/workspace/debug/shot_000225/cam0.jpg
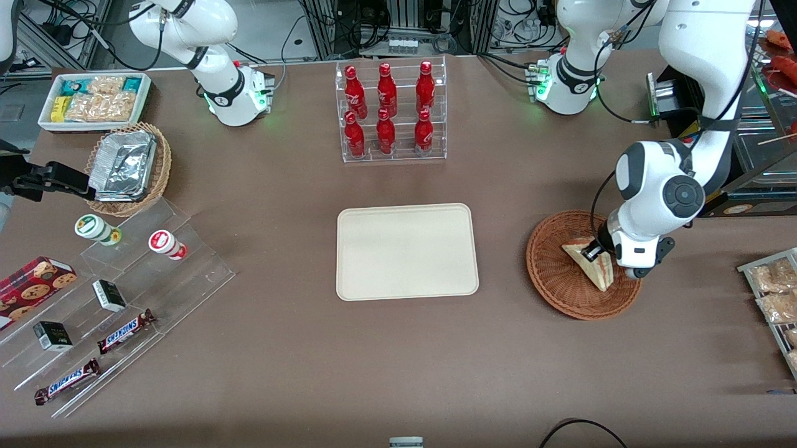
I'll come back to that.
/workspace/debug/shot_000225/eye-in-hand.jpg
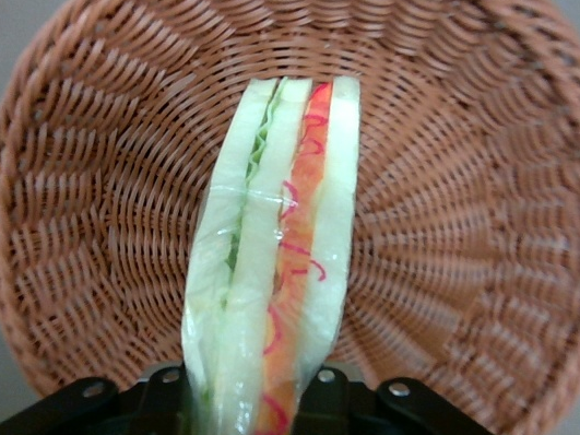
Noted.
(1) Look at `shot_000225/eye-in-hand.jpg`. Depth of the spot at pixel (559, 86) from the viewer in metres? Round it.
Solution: Approximately 0.17 m.
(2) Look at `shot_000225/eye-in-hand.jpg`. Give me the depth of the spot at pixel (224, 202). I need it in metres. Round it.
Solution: 0.15 m from the camera.
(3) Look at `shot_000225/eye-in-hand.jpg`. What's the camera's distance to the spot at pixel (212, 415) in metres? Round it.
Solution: Somewhere near 0.12 m.
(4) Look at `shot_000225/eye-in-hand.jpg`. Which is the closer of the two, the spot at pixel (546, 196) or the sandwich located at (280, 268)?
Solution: The sandwich located at (280, 268) is nearer the lens.
